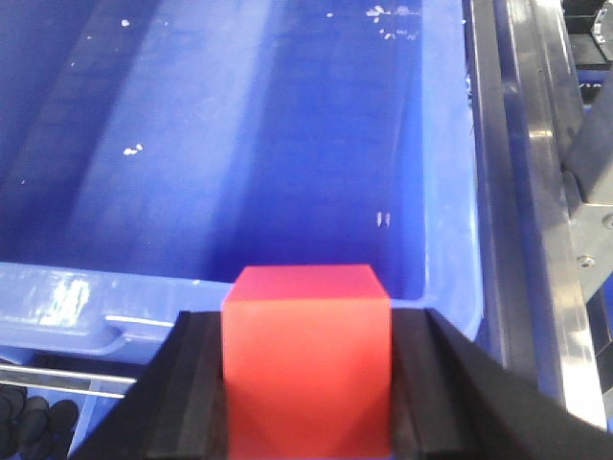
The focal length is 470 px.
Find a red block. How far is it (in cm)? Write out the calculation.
Position in the image: (306, 359)
Opposite edges: (222, 362), (391, 362)
Span in the image = 391 − 222 = 169 px
Actual span ≈ 3.3 cm
Depth = focal length × actual span ÷ span in the image = 470 × 3.3 ÷ 169 = 9.2 cm
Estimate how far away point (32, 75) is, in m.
0.424
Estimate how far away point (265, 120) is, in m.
0.414
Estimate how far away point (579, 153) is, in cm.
31.8
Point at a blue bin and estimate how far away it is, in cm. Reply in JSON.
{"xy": [240, 172], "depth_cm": 38.6}
